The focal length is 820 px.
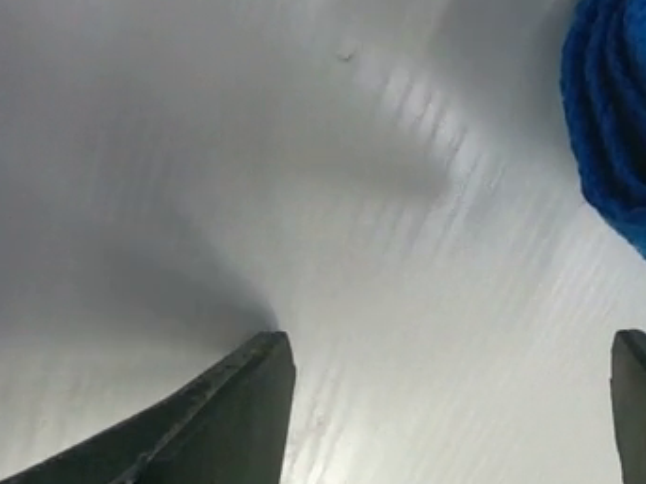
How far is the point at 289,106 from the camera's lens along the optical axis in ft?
0.417

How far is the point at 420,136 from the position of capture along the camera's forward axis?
5.52 inches

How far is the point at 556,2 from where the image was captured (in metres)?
0.136

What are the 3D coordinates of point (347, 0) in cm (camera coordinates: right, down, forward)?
(0.4, -3.6, 12.1)

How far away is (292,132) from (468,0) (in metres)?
0.035

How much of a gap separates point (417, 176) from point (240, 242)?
33 millimetres

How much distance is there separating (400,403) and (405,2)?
0.089 metres

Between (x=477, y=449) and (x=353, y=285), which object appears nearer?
(x=353, y=285)

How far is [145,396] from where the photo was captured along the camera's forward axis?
0.147 meters

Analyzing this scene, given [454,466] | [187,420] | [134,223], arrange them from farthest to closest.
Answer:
[454,466], [134,223], [187,420]

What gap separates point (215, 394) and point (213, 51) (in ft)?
0.155

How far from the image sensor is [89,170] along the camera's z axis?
0.120 meters

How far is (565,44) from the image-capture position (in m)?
0.142

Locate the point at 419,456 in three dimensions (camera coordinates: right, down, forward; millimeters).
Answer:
(23, 51, 192)

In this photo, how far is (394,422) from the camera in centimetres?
18.0

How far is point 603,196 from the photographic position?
5.61 inches

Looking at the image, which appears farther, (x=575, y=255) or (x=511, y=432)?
(x=511, y=432)

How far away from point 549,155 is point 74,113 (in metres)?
0.087

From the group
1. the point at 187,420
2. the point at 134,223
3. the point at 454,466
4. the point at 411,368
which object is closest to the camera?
the point at 187,420

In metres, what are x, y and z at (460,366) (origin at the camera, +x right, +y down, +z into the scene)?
(0.031, 0.028, 0.180)

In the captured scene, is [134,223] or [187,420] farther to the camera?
[134,223]

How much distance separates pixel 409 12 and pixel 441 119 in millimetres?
21

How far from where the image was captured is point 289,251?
5.61 inches
